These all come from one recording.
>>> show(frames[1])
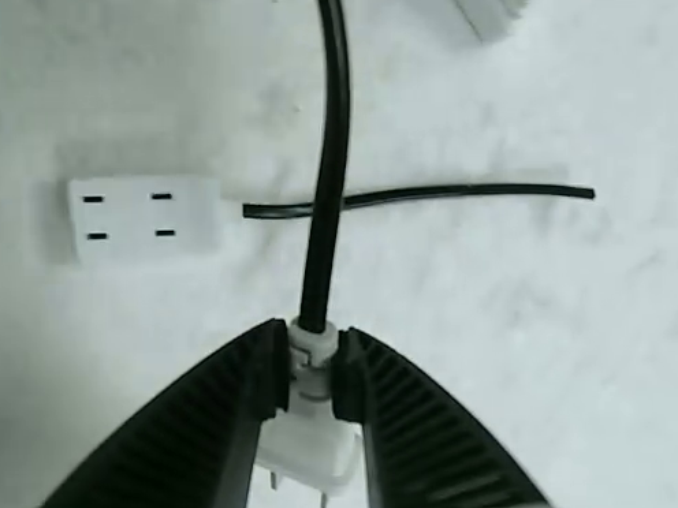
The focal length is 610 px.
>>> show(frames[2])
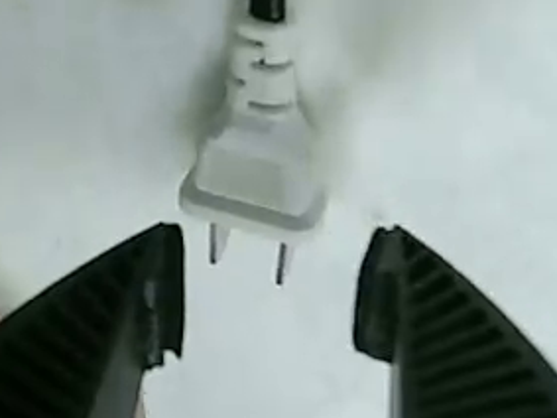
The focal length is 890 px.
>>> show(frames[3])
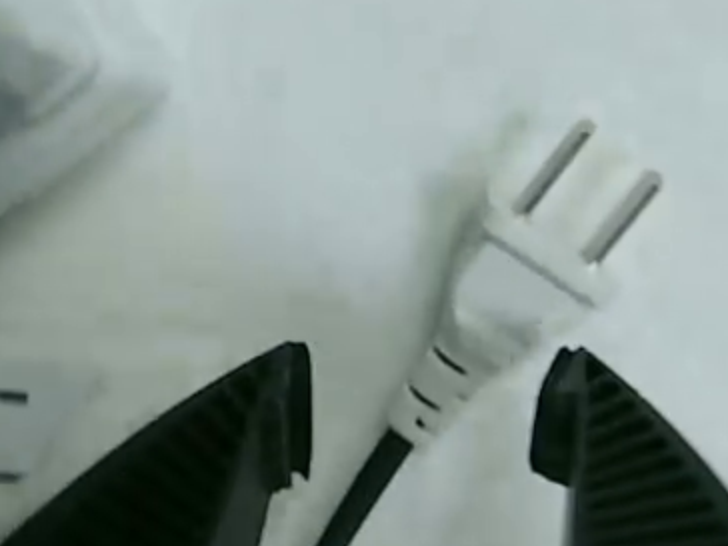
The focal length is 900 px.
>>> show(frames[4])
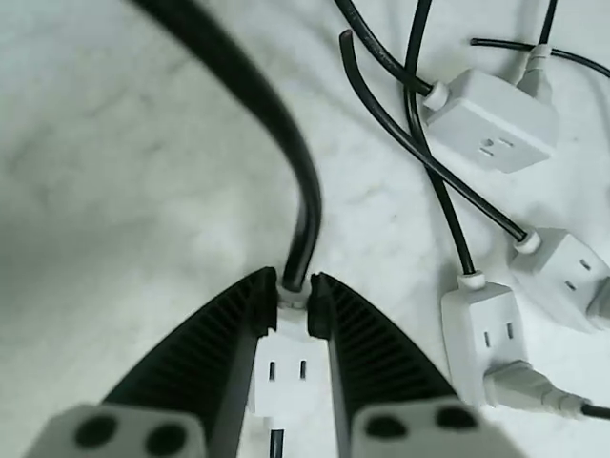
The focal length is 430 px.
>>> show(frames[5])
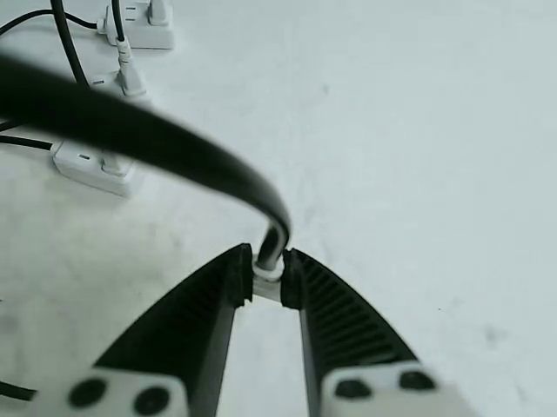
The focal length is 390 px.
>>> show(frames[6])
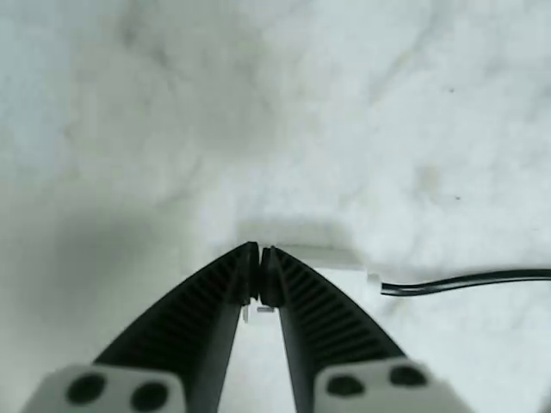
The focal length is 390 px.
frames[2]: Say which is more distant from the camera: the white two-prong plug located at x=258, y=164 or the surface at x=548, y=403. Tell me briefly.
I think the white two-prong plug located at x=258, y=164.
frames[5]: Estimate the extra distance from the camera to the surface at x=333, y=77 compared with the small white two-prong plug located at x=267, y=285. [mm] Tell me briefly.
Depth difference is 183 mm.
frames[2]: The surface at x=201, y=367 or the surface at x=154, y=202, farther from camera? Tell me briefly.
Farther: the surface at x=201, y=367
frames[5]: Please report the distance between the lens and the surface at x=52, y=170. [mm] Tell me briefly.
It's roughly 246 mm from the lens.
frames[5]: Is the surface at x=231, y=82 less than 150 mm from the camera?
Nope
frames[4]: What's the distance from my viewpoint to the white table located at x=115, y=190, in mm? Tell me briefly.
Roughly 157 mm from the viewpoint.
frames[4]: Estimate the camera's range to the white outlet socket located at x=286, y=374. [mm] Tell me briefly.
Approximately 174 mm.
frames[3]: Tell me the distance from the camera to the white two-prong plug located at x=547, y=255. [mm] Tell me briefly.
It's about 130 mm away.
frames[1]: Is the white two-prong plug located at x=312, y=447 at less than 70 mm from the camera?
Nope
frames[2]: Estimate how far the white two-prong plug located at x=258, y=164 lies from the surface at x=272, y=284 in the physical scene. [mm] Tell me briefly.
41 mm or so.
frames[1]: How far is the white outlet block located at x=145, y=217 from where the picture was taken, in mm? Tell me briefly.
About 213 mm from the camera.
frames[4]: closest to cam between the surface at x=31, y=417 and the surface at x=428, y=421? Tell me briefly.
It's the surface at x=428, y=421.
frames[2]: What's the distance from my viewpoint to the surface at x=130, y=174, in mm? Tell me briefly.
About 156 mm.
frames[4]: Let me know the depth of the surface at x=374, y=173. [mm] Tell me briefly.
183 mm from the camera.
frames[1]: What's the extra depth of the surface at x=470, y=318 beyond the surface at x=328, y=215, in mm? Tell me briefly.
97 mm farther.
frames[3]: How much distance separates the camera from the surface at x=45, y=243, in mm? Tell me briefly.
Approximately 142 mm.
